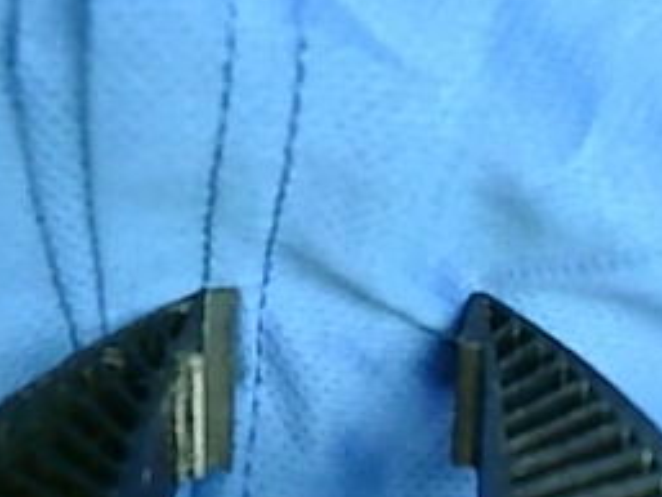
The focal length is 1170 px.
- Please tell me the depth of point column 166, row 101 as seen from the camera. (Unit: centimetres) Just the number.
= 12.0
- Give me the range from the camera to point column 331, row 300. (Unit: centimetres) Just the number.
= 13.3
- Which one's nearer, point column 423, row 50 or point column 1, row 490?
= point column 1, row 490
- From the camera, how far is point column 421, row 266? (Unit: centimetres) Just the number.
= 13.3
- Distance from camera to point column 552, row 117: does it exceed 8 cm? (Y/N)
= Y
